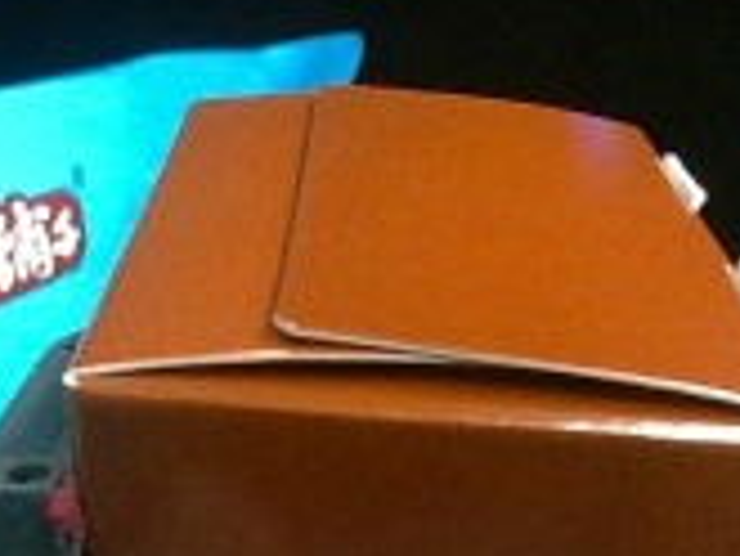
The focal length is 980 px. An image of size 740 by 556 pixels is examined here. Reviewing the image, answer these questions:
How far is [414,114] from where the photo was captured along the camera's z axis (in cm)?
12.5

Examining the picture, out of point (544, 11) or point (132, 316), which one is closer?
point (132, 316)

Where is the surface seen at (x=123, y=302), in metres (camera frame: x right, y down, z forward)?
(-0.019, 0.002, 0.073)

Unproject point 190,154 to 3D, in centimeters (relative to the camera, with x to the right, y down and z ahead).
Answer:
(-1.9, -1.3, 10.3)

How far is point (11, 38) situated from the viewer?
1.37 metres

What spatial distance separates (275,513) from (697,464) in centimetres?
2.9

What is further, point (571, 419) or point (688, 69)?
point (688, 69)

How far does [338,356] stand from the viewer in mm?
67

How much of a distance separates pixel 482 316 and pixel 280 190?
0.093 ft

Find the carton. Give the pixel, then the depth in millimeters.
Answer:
(468, 499), 67 millimeters

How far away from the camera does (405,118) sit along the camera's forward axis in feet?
0.39

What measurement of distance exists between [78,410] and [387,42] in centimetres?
115.6

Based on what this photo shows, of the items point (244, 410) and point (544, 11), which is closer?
point (244, 410)

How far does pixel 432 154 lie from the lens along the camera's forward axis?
0.10 meters

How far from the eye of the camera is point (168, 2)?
1266mm

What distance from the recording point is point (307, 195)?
0.295 feet

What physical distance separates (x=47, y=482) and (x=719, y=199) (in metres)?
1.10

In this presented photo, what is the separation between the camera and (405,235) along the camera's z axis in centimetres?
8.4
